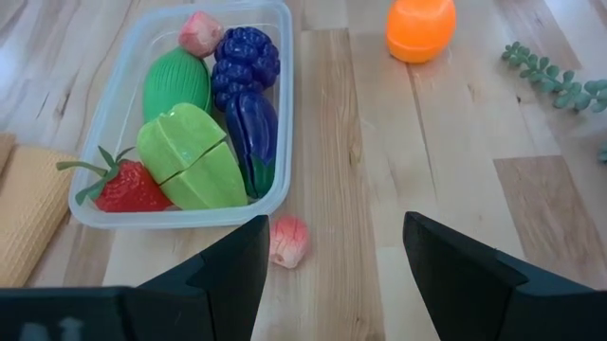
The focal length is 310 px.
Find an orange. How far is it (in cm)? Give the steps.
Pixel: (422, 19)
Opposite edges: (386, 31), (453, 31)
Apparent size = 453 - 386 = 67 px
Real size: about 4.9 cm
Distance from the camera = focal length * real size / apparent size = 310 * 4.9 / 67 = 22.7 cm
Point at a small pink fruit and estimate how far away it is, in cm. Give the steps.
Pixel: (289, 228)
Opposite edges: (287, 267), (290, 216)
Apparent size = sqrt((290 - 287)^2 + (267 - 216)^2) = 51 px
Real size: about 3.0 cm
Distance from the camera = focal length * real size / apparent size = 310 * 3.0 / 51 = 18.2 cm
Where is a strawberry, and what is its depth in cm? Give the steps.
Pixel: (127, 192)
Opposite edges: (114, 159), (114, 211)
Apparent size = 211 - 159 = 52 px
Real size: about 2.9 cm
Distance from the camera = focal length * real size / apparent size = 310 * 2.9 / 52 = 17.3 cm
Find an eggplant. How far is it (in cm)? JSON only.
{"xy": [251, 119], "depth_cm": 19.9}
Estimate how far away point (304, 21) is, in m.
0.291
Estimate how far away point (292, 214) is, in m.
0.206
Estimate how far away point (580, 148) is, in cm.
20.8
